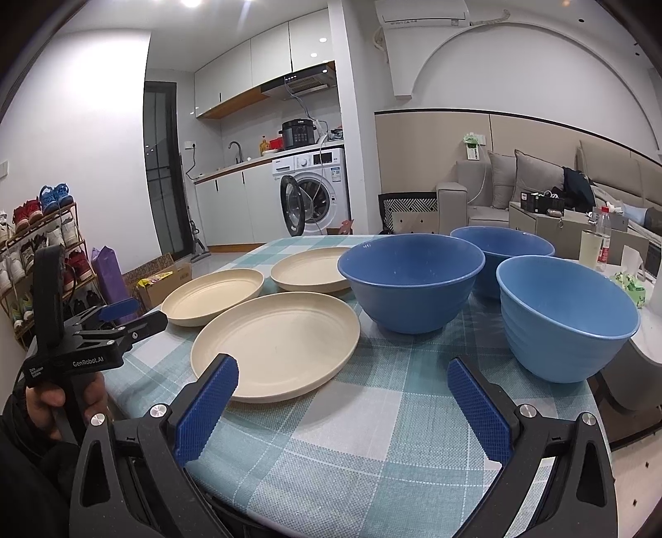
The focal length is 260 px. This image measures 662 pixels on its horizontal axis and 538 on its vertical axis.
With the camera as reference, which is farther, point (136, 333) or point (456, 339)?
point (456, 339)

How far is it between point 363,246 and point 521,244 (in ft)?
0.898

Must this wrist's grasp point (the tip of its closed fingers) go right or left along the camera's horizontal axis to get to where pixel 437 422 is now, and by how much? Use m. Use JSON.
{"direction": "right", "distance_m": 0.074}

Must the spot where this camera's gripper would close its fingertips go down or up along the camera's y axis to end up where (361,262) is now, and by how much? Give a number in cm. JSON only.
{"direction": "up", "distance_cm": 6.8}

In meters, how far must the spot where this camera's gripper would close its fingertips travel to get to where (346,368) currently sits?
0.127

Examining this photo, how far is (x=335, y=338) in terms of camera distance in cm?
28.1

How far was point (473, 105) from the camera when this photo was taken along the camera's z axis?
1560 millimetres

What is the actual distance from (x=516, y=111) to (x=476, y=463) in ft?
8.267

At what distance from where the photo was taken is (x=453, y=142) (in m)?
1.776

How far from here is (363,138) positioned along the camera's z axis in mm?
1665

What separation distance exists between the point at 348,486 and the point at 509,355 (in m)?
0.207

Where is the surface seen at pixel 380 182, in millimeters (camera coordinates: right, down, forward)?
(346, -950, 2184)

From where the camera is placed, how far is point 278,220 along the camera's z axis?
216.9 cm

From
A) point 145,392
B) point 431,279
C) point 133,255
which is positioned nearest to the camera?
point 145,392

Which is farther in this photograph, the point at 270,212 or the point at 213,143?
the point at 213,143

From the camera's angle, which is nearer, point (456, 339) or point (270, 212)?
point (456, 339)

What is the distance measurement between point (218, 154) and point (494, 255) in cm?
328.4

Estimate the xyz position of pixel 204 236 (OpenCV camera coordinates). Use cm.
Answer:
(-162.6, -58.2, 262.4)

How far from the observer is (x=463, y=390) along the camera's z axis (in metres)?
0.092

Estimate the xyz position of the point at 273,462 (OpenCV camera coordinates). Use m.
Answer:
(-0.052, 0.132, 0.152)

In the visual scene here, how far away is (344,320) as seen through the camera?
0.299 meters

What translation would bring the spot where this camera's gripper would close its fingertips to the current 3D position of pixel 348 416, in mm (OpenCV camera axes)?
(3, 72, 63)

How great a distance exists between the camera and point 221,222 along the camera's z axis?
2.450m

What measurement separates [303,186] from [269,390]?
6.127 feet

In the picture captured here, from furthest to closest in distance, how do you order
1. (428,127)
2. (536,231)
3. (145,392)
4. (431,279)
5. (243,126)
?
(243,126) → (428,127) → (536,231) → (431,279) → (145,392)

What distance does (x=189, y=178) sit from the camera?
2264 mm

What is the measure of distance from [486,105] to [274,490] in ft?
8.343
